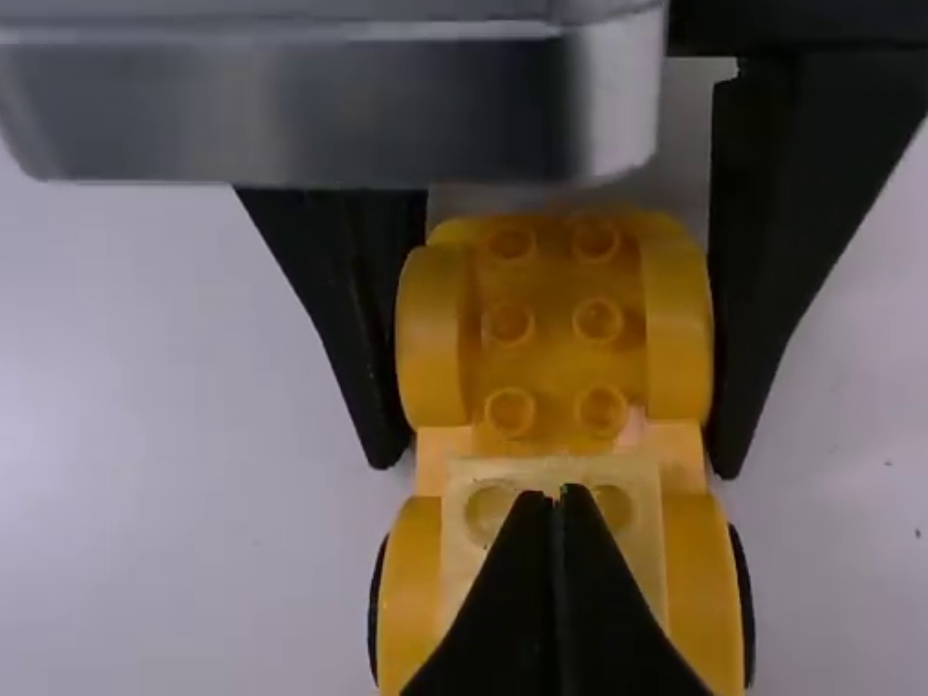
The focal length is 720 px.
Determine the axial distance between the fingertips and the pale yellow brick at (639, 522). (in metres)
0.007 metres
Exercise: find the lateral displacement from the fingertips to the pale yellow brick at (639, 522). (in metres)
0.013 metres to the right
